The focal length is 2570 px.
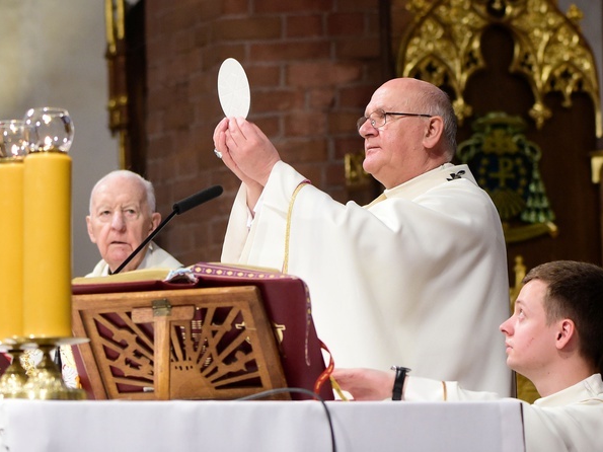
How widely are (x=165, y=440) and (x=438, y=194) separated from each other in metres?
3.67

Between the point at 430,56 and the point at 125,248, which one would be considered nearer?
the point at 125,248

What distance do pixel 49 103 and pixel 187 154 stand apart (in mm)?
1650

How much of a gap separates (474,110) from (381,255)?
219 inches

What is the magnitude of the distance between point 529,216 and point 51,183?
839 cm

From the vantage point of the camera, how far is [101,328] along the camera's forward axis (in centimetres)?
457

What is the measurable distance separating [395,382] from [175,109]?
26.3ft

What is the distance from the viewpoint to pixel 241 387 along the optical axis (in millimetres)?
4449

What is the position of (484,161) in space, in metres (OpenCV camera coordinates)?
(0.87, -0.30, 12.16)

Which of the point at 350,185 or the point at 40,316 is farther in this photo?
the point at 350,185

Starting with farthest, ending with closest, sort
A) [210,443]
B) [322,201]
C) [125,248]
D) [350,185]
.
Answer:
[350,185]
[125,248]
[322,201]
[210,443]

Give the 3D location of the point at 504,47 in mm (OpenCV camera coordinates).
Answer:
(968, -854, 12288)

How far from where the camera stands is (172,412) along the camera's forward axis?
12.3 feet

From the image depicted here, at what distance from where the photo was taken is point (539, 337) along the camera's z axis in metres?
5.95

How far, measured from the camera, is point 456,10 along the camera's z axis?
12163 millimetres

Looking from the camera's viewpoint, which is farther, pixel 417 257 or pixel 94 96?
pixel 94 96

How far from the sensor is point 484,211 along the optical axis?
7308mm

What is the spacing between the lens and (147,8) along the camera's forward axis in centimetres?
1331

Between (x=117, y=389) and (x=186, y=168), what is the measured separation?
7927mm

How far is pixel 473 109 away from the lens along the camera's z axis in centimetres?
1216

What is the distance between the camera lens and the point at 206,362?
4434 millimetres

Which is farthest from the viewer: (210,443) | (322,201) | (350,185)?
(350,185)

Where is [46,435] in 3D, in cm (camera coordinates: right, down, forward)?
(-36, 30, 367)
